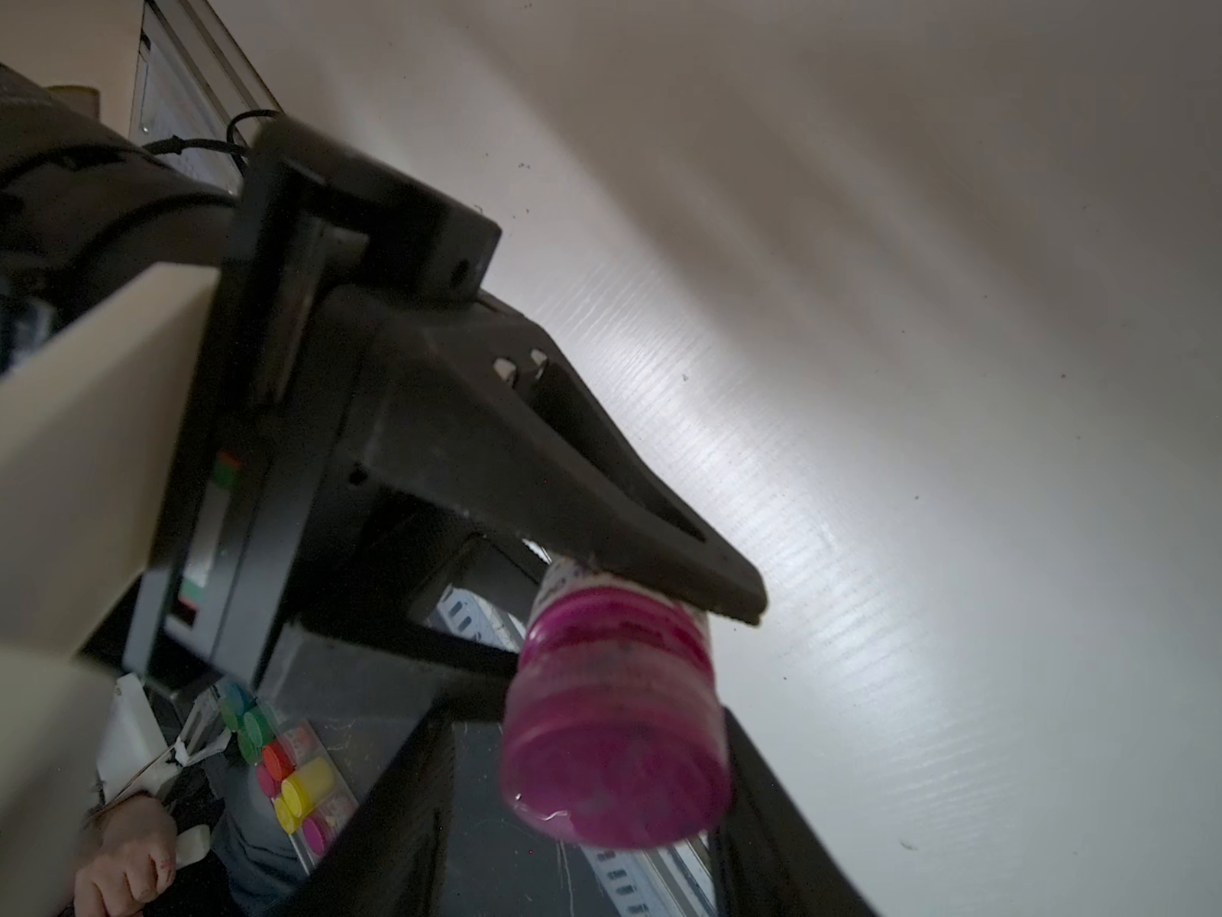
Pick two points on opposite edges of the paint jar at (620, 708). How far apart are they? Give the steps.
Real size ~ 3.2 cm
Opposite edges: (509, 691), (724, 724)
Size in pixels = sqrt((724 - 509)**2 + (724 - 691)**2) = 218 px
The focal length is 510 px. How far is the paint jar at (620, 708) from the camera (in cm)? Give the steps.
Distance = focal length * real size / size in pixels = 510 * 3.2 / 218 = 7.5 cm
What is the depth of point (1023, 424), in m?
0.164
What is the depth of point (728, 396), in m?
0.213
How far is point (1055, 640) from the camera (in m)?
0.171
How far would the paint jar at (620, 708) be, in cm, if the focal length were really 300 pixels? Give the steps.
Distance = focal length * real size / size in pixels = 300 * 3.2 / 218 = 4.4 cm
